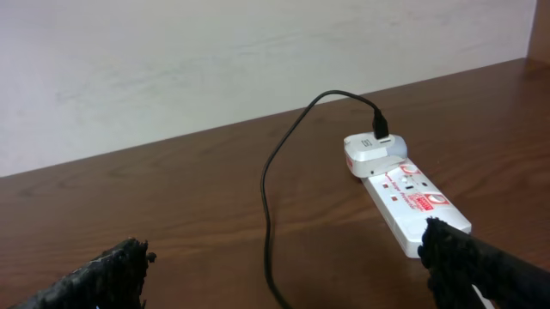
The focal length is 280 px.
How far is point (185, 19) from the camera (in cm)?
51.7
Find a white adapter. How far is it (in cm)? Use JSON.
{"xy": [375, 155], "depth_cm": 32.7}
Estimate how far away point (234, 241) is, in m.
0.33
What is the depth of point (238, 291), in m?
0.27
